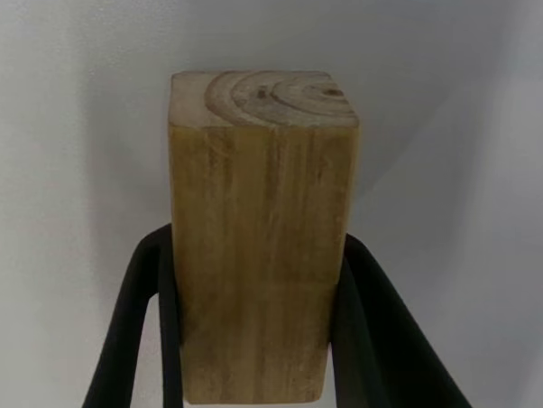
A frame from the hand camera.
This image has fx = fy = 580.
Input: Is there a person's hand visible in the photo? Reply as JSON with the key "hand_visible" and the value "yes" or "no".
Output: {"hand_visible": "no"}
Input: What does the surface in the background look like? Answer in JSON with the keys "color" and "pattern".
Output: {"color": "light grey", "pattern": "plain"}
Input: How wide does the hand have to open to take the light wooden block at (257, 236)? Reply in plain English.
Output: My estimate is 0.028 meters.
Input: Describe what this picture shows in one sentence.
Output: A rectangular wooden block with visible grain sits between the two black fingers of a gripper, above a plain pale surface.
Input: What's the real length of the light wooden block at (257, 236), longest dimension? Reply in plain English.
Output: My estimate is 0.064 meters.
